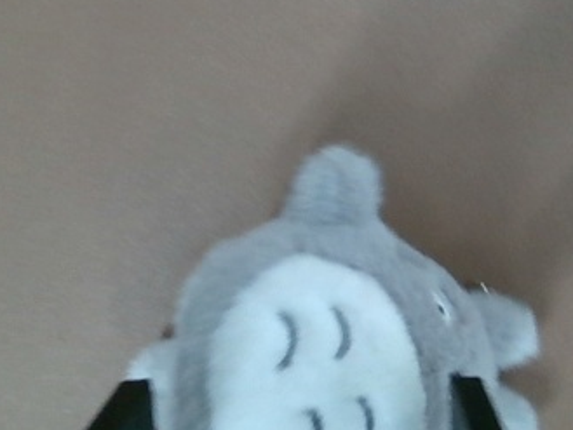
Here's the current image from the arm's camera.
Query: How far would the fingers have to move in a straight line to touch the white belly seen at (323,399)? Answer in centimeters. Roughly is fine.
Result: around 2 cm
